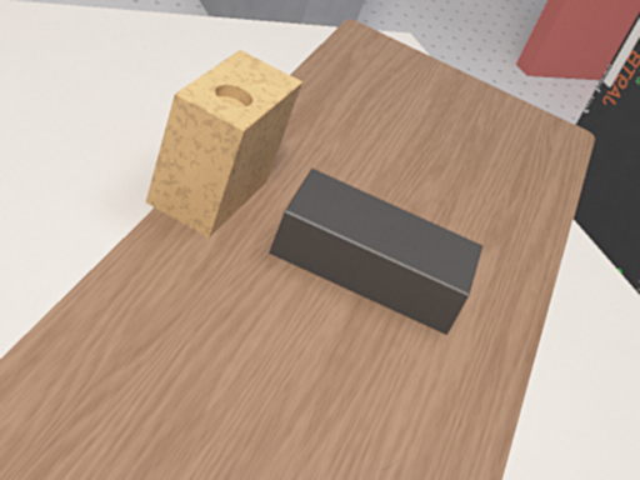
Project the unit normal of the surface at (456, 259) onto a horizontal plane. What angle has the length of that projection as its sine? roughly 0°
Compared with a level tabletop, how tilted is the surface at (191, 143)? roughly 90°
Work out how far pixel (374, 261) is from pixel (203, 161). roughly 0.102 m
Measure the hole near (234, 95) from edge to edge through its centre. roughly 0.020 m
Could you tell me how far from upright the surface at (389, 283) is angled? roughly 0°
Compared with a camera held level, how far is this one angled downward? roughly 36°
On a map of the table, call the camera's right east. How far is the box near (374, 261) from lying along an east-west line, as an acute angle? roughly 17°
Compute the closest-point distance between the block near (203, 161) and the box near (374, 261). roughly 0.024 m
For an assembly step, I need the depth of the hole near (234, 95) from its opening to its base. roughly 0.007 m
